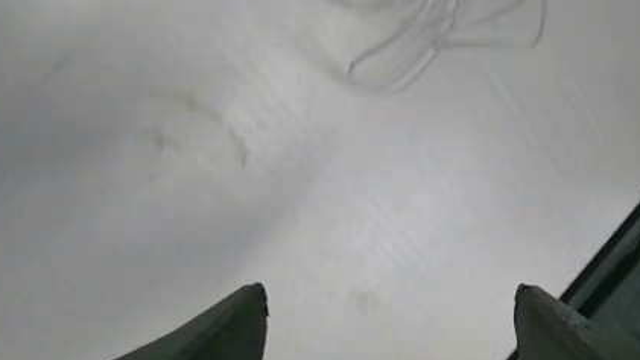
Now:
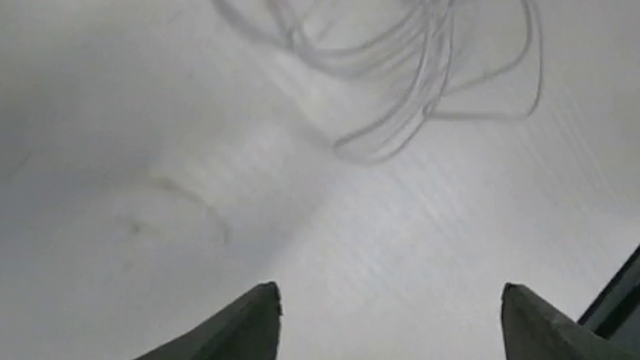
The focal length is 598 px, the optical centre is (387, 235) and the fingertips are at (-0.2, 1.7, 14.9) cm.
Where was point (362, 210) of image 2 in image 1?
[372, 143]
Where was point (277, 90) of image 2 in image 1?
[297, 17]
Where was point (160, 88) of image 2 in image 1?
[189, 6]
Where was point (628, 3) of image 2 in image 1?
out of view
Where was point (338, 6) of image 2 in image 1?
out of view
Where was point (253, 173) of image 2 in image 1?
[271, 99]
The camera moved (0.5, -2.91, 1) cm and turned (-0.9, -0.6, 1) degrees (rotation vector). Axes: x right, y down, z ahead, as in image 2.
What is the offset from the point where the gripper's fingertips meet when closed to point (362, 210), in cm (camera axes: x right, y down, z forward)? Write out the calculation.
Match in image 1: (372, 143)
Lens distortion: small
With the camera's turn undone = (372, 143) rotated by (0.9, 0.6, -1) degrees = (377, 134)
Shift in y = 134 - 210 = -76 px
Pixels from centre = 134 - 235 = -101 px
Depth = (focal length × move down - pixels from centre × move ahead) / shift = (598 × (-2.91) - (-101) × 1) / (-76) = (-1740.18 - (-101)) / (-76) = -1639.18 / (-76) = 21.6 cm
Right of the camera = (x - centre x) × depth / focal length = (362 - 387) × 21.6 / 598 = -0.9 cm
Down from the camera = (y - centre y) × depth / focal length = (210 - 235) × 21.6 / 598 = -0.9 cm
From the fingertips = (right, down, depth) - fingertips = (-0.9, -0.9, 21.6) - (-0.2, 1.7, 14.9) = (-0.7, -2.6, 6.7) cm
Between the fingers? no
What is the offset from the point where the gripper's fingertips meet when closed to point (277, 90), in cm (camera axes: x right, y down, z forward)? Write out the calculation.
Match in image 1: (297, 17)
Lens distortion: small
With the camera's turn undone = (297, 17) rotated by (0.9, 0.6, -1) degrees = (299, 8)
Shift in y = 8 - 90 = -82 px
Pixels from centre = 8 - 235 = -227 px
Depth = (focal length × move down - pixels from centre × move ahead) / shift = (598 × (-2.91) - (-227) × 1) / (-82) = (-1740.18 - (-227)) / (-82) = -1513.18 / (-82) = 18.5 cm
Right of the camera = (x - centre x) × depth / focal length = (277 - 387) × 18.5 / 598 = -3.4 cm
Down from the camera = (y - centre y) × depth / focal length = (90 - 235) × 18.5 / 598 = -4.5 cm
From the fingertips = (right, down, depth) - fingertips = (-3.4, -4.5, 18.5) - (-0.2, 1.7, 14.9) = (-3.2, -6.2, 3.6) cm
Between the fingers? no
